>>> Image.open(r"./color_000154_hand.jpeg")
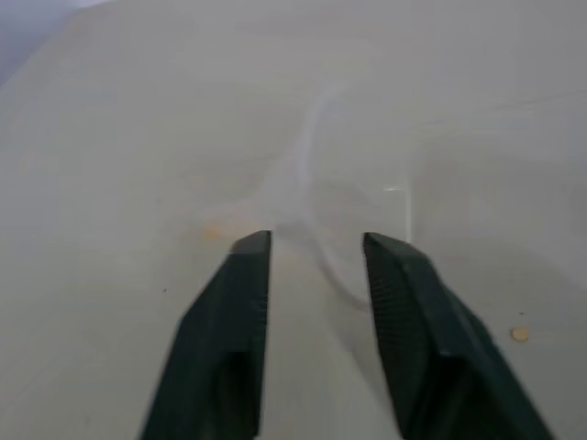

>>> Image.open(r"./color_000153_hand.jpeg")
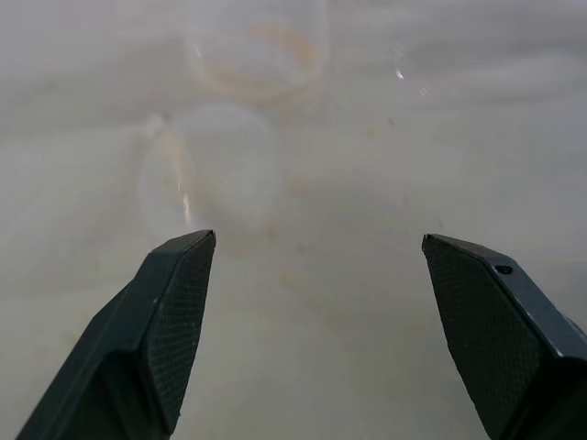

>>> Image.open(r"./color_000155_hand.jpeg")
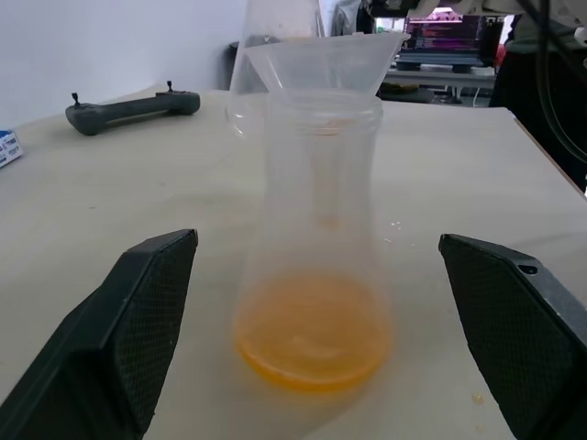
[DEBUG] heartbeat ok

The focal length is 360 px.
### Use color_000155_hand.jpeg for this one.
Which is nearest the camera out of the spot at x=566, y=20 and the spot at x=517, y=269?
the spot at x=517, y=269

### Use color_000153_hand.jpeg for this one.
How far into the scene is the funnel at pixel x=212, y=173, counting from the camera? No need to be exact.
179 mm

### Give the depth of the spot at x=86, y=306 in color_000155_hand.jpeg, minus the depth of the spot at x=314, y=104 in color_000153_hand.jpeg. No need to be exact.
-149 mm

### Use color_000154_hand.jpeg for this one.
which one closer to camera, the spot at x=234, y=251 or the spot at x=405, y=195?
the spot at x=234, y=251

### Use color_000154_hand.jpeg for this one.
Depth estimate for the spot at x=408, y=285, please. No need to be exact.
69 mm

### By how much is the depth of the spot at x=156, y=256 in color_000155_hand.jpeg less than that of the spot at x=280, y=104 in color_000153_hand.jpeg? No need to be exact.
134 mm

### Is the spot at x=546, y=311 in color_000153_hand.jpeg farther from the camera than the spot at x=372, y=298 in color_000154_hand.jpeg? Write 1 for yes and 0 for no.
0

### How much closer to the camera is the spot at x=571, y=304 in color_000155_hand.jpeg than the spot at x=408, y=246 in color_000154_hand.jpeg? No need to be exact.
20 mm

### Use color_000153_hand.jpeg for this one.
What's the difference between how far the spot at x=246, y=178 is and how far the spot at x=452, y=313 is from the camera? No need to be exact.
92 mm

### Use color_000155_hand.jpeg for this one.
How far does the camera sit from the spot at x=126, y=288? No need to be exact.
66 mm

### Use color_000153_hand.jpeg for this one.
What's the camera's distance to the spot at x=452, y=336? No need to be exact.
85 mm

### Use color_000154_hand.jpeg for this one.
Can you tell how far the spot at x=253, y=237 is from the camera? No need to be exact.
82 mm

